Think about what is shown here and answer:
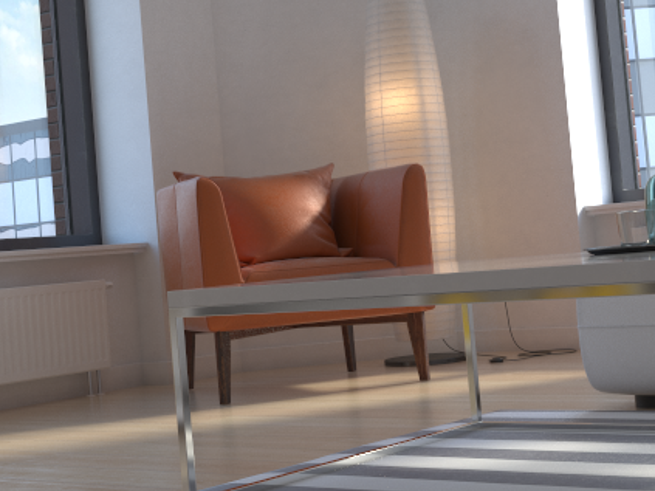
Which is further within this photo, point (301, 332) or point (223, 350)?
point (301, 332)

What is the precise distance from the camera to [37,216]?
5852 mm

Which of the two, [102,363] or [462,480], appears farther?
[102,363]

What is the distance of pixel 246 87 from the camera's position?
6.14 meters

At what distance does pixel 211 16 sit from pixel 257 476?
341cm

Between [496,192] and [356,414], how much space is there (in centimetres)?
212

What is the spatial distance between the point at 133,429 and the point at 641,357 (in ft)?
5.13

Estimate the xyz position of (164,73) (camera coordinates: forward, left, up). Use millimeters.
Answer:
(5857, 699, 739)

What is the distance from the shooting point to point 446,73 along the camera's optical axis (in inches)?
244

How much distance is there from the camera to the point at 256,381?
5.56 m

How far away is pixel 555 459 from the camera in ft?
9.84

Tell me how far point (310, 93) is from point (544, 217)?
1.18m

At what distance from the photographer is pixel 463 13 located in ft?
20.1

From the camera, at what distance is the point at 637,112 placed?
6.15m

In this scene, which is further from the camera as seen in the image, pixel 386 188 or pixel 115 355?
pixel 115 355

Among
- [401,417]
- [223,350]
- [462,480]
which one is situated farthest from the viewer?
[223,350]

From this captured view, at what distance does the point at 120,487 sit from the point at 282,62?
3303 mm

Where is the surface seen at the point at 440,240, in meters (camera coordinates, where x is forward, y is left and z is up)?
(5.71, -0.47, 0.02)

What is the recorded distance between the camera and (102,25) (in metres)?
5.91

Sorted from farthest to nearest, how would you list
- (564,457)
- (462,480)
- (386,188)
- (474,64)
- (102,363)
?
(474,64) → (102,363) → (386,188) → (564,457) → (462,480)

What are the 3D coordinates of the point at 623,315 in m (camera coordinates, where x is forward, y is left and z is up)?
(3.72, -0.79, -0.19)

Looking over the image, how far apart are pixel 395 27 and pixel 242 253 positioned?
4.21 ft

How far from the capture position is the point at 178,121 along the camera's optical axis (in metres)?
5.91
